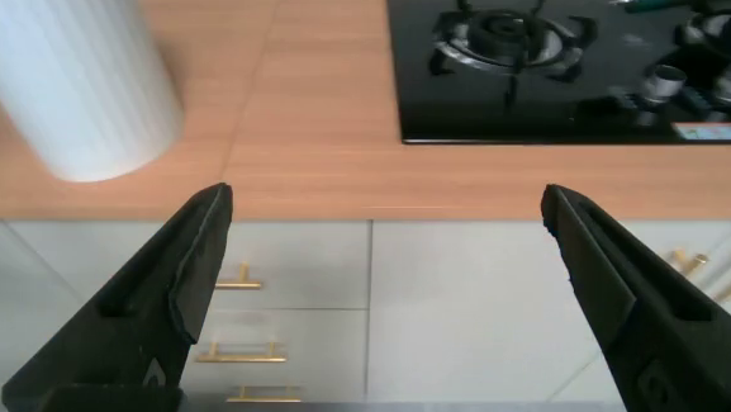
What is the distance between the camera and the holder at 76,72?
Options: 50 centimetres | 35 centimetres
35 centimetres
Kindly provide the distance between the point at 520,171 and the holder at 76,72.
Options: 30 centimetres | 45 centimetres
45 centimetres
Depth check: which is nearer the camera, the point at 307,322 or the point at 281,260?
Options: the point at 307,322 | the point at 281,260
the point at 281,260
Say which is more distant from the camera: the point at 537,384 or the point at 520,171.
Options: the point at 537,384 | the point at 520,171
the point at 537,384
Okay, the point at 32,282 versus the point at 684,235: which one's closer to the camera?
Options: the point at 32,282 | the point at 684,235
the point at 684,235
